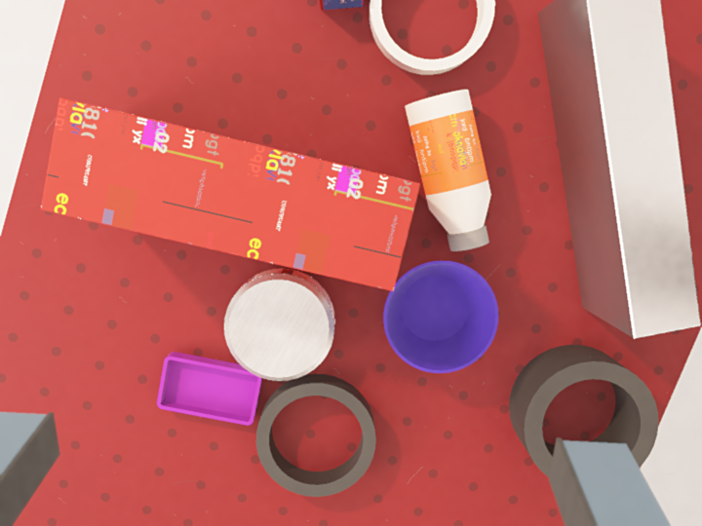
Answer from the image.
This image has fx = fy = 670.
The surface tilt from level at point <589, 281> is 90 degrees.
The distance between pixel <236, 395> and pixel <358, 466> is 115 mm.
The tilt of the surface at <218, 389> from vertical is 90 degrees.
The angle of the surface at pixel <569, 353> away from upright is 0 degrees.
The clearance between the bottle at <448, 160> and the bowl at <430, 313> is 10 mm.
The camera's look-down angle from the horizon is 82 degrees.
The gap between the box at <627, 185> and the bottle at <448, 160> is 64 mm.
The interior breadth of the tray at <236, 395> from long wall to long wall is 39 mm.
